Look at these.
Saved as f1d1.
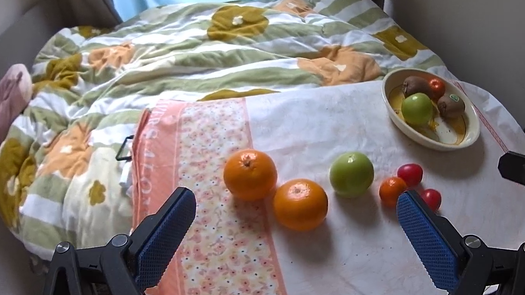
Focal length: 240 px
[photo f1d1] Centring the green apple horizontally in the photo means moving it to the left.
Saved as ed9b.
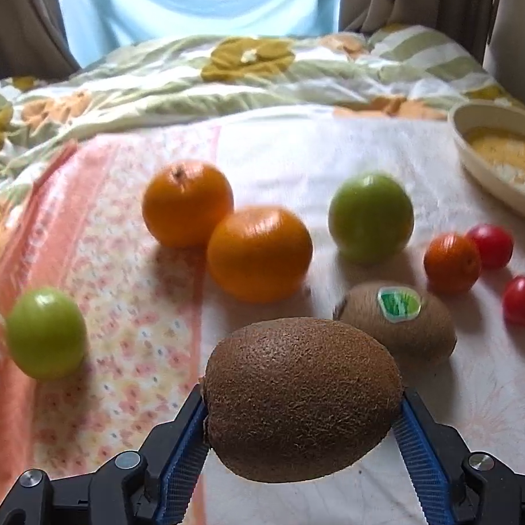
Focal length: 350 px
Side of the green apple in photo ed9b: right.
